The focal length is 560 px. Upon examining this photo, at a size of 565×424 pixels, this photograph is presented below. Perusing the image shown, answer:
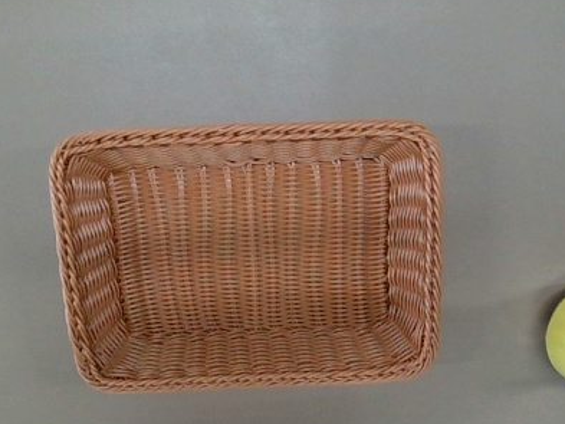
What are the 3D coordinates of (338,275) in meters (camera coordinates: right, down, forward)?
(0.056, 0.064, 0.563)

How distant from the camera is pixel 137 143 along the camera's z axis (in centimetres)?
47.8

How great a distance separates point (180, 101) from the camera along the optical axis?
53.4 cm

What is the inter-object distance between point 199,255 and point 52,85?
0.213m

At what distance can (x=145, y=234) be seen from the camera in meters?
0.547

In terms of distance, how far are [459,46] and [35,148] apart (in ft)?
1.369

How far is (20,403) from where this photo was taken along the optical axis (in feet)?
1.877

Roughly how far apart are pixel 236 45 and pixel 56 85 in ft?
0.571

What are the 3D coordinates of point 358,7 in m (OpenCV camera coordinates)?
(0.071, -0.190, 0.529)

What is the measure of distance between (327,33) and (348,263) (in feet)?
0.730

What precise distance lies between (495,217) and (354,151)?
0.546ft

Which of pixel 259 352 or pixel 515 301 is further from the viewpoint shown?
pixel 515 301

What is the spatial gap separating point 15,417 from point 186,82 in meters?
0.395

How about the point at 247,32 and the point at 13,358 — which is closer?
the point at 247,32

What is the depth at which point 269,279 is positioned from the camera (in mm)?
560

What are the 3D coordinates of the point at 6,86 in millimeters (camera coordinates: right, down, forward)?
(-261, -118, 523)

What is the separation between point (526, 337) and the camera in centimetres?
59.1

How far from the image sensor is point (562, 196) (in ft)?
1.865

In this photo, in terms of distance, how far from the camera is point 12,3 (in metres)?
0.512

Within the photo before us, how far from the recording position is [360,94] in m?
0.542
